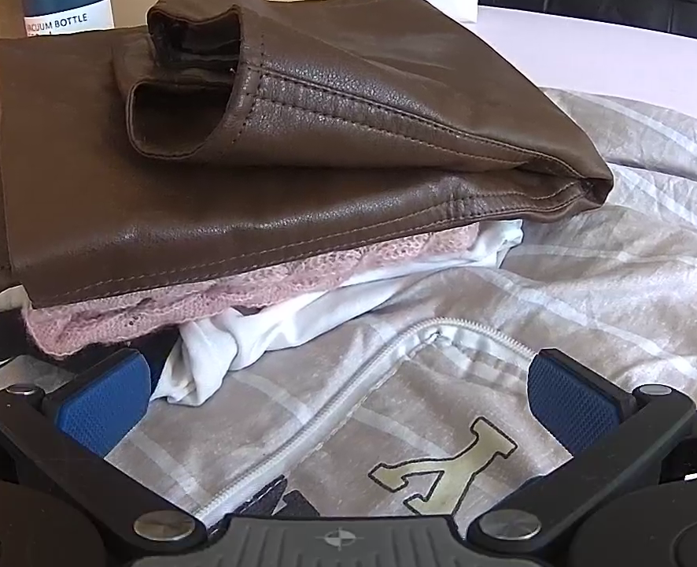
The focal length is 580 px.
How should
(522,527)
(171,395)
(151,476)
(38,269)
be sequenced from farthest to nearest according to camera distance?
1. (171,395)
2. (151,476)
3. (38,269)
4. (522,527)

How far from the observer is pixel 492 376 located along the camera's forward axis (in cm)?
20.2

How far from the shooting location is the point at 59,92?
0.186 metres

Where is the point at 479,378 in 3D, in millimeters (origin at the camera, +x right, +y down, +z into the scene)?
(46, 34, 203)

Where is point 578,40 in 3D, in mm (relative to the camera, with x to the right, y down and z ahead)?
(275, -279, 613)

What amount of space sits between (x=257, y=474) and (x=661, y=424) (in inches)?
5.05

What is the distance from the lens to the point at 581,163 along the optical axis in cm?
22.4

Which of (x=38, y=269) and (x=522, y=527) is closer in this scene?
(x=522, y=527)

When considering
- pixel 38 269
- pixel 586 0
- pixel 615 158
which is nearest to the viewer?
pixel 38 269

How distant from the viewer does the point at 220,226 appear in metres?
0.164

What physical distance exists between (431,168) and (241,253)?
7.2 centimetres

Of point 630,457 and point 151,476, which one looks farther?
point 151,476

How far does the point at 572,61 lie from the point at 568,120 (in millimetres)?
362

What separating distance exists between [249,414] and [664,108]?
0.868ft

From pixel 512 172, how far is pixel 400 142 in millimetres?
65

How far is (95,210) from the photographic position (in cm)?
15.4

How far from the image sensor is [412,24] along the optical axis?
0.940ft

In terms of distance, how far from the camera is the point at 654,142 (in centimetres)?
27.8

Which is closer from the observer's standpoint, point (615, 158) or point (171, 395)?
point (171, 395)

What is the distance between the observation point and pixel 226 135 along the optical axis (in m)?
0.150

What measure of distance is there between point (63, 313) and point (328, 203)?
9.2 cm

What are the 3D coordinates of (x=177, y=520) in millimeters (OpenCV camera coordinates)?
(-19, 28, 62)

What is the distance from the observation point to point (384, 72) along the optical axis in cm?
17.0
